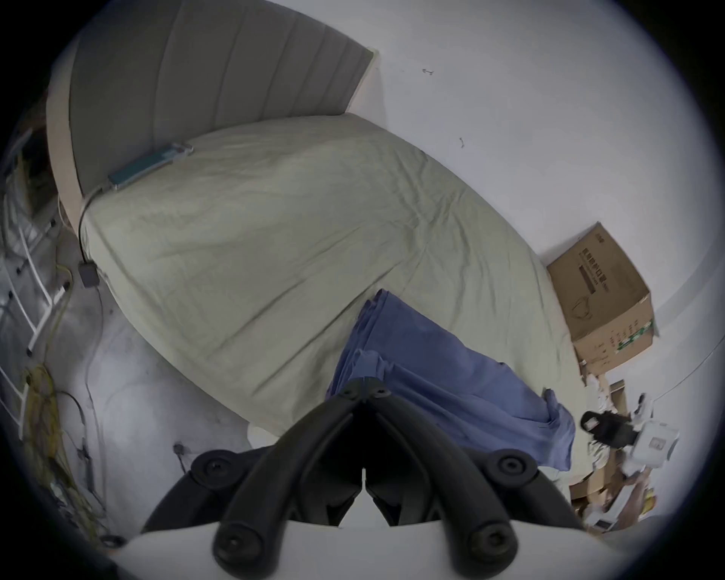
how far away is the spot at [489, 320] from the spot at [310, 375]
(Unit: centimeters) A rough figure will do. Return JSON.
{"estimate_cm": 34}
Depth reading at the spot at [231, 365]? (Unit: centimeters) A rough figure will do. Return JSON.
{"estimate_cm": 15}
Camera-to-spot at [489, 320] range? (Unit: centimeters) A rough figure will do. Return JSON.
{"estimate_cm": 36}
